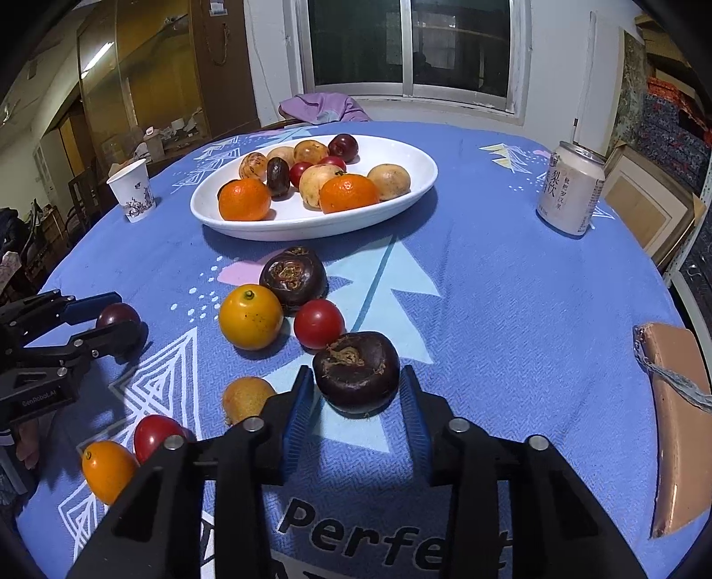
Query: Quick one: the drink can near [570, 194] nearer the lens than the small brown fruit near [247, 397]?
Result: no
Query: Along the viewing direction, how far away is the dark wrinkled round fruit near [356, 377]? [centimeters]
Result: 11.6 centimeters
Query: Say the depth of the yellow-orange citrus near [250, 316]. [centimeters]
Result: 13.1 centimeters
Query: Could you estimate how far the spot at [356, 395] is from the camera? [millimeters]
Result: 112 millimeters
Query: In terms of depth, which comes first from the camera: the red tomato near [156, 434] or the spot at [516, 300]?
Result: the red tomato near [156, 434]
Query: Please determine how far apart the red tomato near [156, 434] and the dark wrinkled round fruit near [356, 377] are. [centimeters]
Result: 10.0 centimeters
